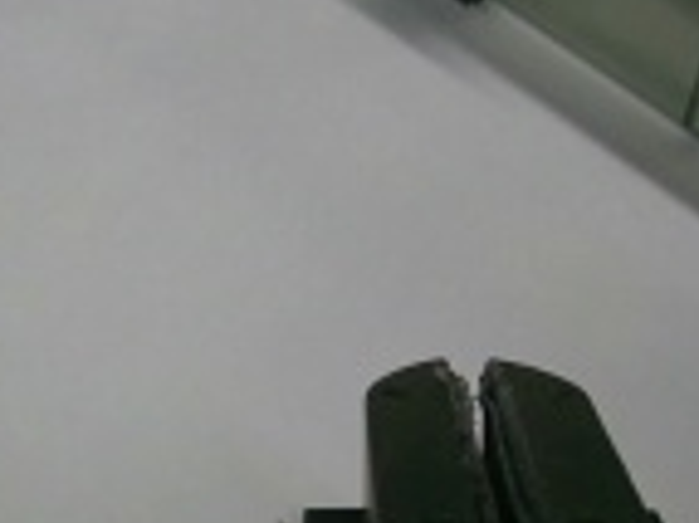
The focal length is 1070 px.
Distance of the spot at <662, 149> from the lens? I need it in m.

Around 0.184 metres.

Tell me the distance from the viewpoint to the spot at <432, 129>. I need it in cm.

Around 19.1 centimetres.

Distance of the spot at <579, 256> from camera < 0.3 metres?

Yep.

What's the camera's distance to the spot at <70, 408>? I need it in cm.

Around 17.5 centimetres.

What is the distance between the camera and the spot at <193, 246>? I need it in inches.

Around 7.3 inches.

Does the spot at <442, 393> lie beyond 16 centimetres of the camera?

Nope.

